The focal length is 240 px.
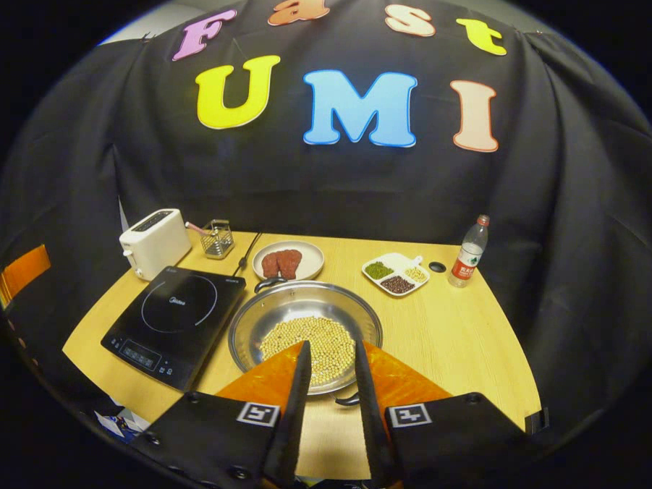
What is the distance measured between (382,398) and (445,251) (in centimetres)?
77.9

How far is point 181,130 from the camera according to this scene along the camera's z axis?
671mm

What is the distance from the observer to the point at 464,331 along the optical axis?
0.42 metres

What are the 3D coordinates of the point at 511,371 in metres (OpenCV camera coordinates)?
(0.379, 0.298, 0.292)

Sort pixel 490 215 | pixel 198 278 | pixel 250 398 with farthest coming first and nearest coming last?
1. pixel 490 215
2. pixel 198 278
3. pixel 250 398

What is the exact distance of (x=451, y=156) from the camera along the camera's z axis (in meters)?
0.63

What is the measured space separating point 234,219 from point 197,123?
18.28 inches

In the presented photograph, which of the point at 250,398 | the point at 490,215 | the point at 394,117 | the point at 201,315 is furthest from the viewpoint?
the point at 490,215

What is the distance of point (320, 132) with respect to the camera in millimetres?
659

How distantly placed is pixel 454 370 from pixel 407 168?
2.151ft

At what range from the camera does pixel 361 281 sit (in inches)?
24.09

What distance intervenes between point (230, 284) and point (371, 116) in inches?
26.43

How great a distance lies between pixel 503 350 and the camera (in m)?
0.35

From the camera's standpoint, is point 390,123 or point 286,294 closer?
point 286,294

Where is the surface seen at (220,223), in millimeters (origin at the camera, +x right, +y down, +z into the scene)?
(-385, -86, 783)

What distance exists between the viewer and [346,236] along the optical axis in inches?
33.31

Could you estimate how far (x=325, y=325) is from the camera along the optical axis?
46.7cm

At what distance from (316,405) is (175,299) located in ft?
1.30

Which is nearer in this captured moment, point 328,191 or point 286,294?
point 286,294

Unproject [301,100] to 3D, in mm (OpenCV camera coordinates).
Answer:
(-84, -516, 604)

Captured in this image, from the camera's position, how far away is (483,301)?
49.9cm

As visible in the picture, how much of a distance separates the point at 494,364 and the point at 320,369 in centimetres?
35.9

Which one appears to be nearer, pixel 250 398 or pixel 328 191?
pixel 250 398
